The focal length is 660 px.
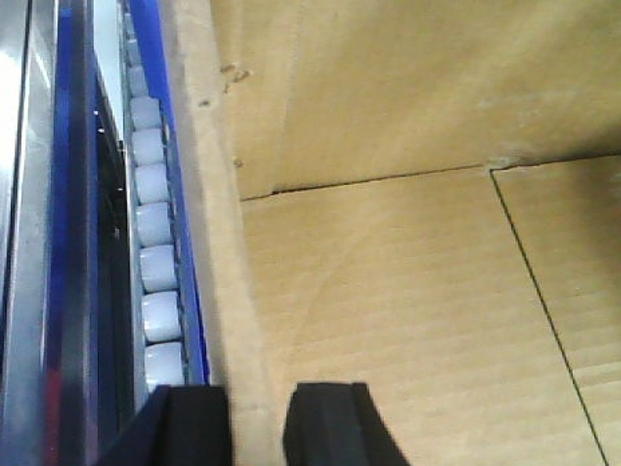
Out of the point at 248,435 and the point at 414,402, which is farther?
the point at 414,402

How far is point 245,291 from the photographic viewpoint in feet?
0.368

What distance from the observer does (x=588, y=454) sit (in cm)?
29.8

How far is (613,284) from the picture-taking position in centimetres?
33.8

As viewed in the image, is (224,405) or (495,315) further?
(495,315)

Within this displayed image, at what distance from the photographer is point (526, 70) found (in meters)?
0.289

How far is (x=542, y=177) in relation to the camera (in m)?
0.364

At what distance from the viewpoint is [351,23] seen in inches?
9.17

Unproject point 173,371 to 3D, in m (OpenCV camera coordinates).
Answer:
(-0.083, 0.084, 0.396)

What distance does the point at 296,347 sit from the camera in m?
0.301

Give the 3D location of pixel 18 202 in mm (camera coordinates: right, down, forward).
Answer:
(-180, -19, 395)

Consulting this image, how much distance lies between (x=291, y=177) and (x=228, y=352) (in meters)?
0.219

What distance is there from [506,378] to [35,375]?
238 millimetres

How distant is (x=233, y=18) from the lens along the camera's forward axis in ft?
0.692

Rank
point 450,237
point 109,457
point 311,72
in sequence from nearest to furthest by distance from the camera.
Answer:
point 109,457 < point 311,72 < point 450,237

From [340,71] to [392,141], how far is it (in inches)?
2.42

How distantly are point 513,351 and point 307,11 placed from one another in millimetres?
183

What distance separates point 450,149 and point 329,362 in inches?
4.72

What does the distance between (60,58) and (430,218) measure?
307mm

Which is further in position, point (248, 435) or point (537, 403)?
point (537, 403)

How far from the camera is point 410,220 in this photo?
339mm

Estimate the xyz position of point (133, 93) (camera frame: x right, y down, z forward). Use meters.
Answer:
(-0.147, -0.116, 0.539)

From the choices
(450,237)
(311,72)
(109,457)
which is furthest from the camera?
(450,237)
